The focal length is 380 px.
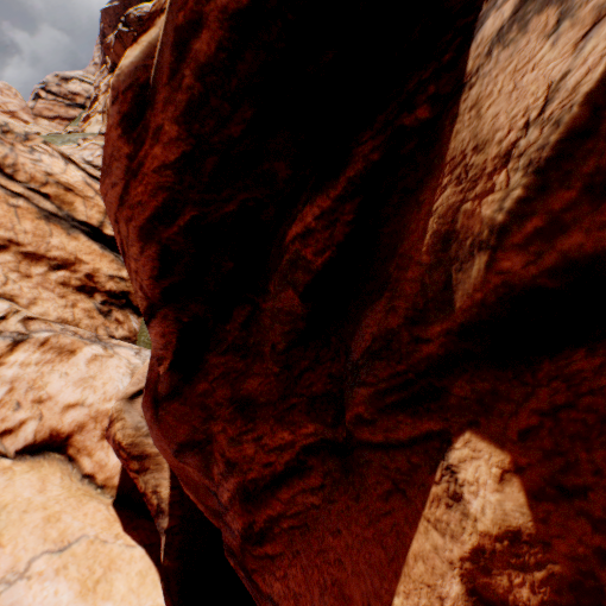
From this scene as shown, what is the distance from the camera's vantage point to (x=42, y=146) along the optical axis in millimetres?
21717

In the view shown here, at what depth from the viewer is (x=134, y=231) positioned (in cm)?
437

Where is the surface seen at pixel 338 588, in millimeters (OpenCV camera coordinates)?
(301, 2453, 3114)

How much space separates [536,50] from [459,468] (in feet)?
7.89

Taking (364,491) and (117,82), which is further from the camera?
(117,82)

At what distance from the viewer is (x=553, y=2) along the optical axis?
207cm

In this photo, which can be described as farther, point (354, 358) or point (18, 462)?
point (18, 462)

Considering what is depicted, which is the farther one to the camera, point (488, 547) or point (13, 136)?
point (13, 136)

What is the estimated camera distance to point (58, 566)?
26.2 ft

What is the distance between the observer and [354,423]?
9.86 ft

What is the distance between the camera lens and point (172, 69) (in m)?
3.68

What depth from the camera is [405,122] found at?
9.67 ft

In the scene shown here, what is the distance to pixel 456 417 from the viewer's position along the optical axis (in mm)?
2486

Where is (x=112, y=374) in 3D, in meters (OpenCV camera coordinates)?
(-6.44, 2.47, 12.69)

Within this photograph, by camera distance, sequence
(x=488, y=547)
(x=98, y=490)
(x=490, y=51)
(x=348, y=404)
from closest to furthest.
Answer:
1. (x=488, y=547)
2. (x=490, y=51)
3. (x=348, y=404)
4. (x=98, y=490)

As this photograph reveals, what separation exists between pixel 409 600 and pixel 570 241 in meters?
2.33

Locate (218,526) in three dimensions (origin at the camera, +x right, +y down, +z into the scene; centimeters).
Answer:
(-156, 415, 676)

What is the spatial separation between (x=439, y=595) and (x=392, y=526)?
60 cm

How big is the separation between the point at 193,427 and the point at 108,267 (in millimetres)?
16907

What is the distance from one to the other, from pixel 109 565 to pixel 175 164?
352 inches

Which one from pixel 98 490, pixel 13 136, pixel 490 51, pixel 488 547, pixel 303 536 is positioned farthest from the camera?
pixel 13 136

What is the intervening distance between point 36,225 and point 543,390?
2119 cm

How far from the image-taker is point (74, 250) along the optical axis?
18678 millimetres
